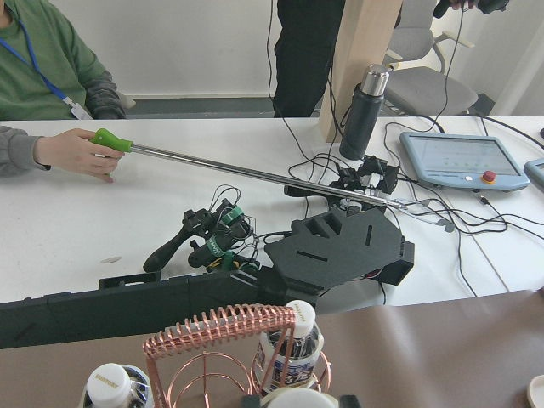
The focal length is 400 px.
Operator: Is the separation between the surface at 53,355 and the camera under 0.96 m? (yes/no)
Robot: yes
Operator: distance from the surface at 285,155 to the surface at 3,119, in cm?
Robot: About 74.8 cm, straight-line.
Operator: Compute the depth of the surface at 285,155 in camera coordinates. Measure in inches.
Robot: I'd estimate 39.0 in.
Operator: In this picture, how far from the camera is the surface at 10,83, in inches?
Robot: Around 40.5 in.
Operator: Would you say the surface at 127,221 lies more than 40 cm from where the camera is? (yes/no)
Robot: yes
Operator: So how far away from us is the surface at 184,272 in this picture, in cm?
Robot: The depth is 71.7 cm.
